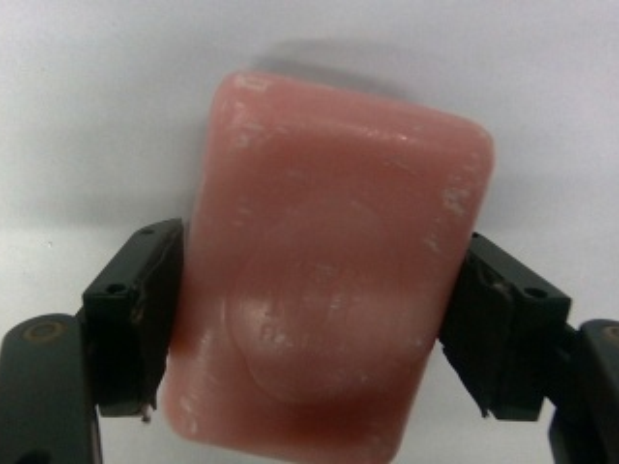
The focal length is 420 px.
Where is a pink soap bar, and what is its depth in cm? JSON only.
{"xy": [347, 171], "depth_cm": 6.9}
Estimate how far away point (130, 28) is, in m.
0.10
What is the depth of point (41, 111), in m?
0.10
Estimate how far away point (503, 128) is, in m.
0.10
